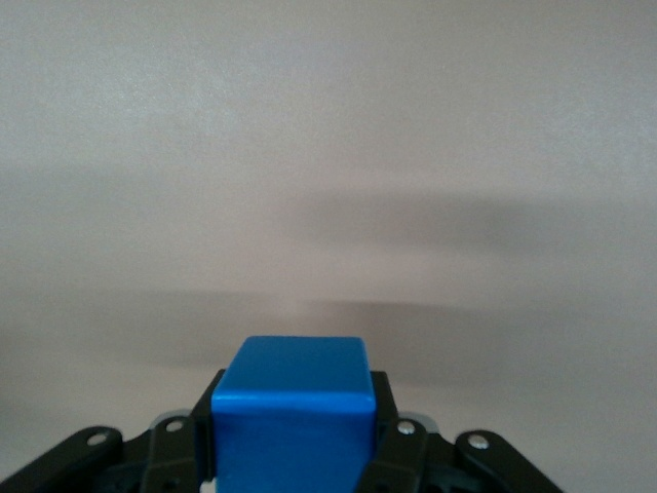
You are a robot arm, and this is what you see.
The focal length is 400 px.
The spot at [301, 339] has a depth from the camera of 16cm.
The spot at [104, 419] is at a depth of 27cm.
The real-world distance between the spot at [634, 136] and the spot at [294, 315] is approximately 22cm.
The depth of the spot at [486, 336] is 25cm.
